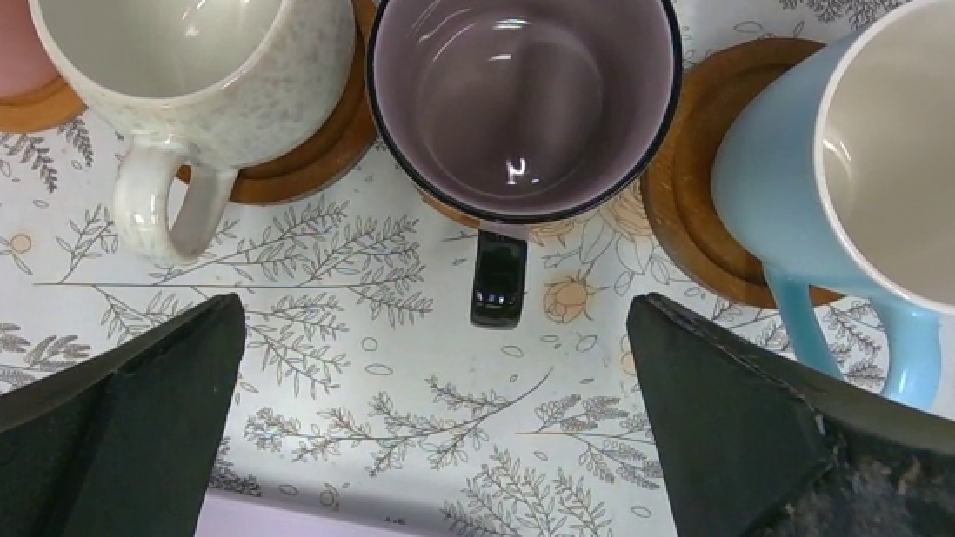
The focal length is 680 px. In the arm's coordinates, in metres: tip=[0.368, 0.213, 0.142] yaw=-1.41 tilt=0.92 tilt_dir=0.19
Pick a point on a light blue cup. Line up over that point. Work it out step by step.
Light blue cup: pixel (853, 171)
Where the gripper would land: (453, 287)
Offset right in the picture ≈ 0.155 m
Offset up in the picture ≈ 0.046 m
Picture right, in the arm's axes = (cos(yaw), sin(yaw)) = (cos(-1.41), sin(-1.41)) = (0.160, -0.987)
Picture up, in the arm's axes = (-sin(yaw), cos(yaw)) = (0.987, 0.160)
Move = offset right × picture right + offset up × picture up = 0.155 × (0.160, -0.987) + 0.046 × (0.987, 0.160) = (0.070, -0.146) m
Goal = tip + move = (0.368, 0.213) + (0.070, -0.146) = (0.438, 0.067) m
Distance to move = √(0.070² + (-0.146)²) = 0.162 m
Lined up to begin with (within 0.02 m)? 0.162 ≥ 0.02, so no
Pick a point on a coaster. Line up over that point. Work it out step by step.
Coaster: pixel (733, 75)
Where the gripper would land: (453, 287)
Offset right in the picture ≈ 0.113 m
Offset up in the picture ≈ 0.085 m
Picture right, in the arm's axes = (cos(yaw), sin(yaw)) = (cos(-1.41), sin(-1.41)) = (0.160, -0.987)
Picture up, in the arm's axes = (-sin(yaw), cos(yaw)) = (0.987, 0.160)
Move = offset right × picture right + offset up × picture up = 0.113 × (0.160, -0.987) + 0.085 × (0.987, 0.160) = (0.102, -0.098) m
Goal = tip + move = (0.368, 0.213) + (0.102, -0.098) = (0.470, 0.115) m
Distance to move = √(0.102² + (-0.098)²) = 0.141 m
Lined up to begin with (within 0.02 m)? 0.141 ≥ 0.02, so no
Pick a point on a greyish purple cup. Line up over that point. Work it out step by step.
Greyish purple cup: pixel (524, 53)
Where the gripper would land: (453, 287)
Offset right in the picture ≈ 0.029 m
Offset up in the picture ≈ 0.094 m
Picture right, in the arm's axes = (cos(yaw), sin(yaw)) = (cos(-1.41), sin(-1.41)) = (0.160, -0.987)
Picture up, in the arm's axes = (-sin(yaw), cos(yaw)) = (0.987, 0.160)
Move = offset right × picture right + offset up × picture up = 0.029 × (0.160, -0.987) + 0.094 × (0.987, 0.160) = (0.097, -0.014) m
Goal = tip + move = (0.368, 0.213) + (0.097, -0.014) = (0.465, 0.199) m
Distance to move = √(0.097² + (-0.014)²) = 0.098 m
Lined up to begin with (within 0.02 m)? 0.098 ≥ 0.02, so no
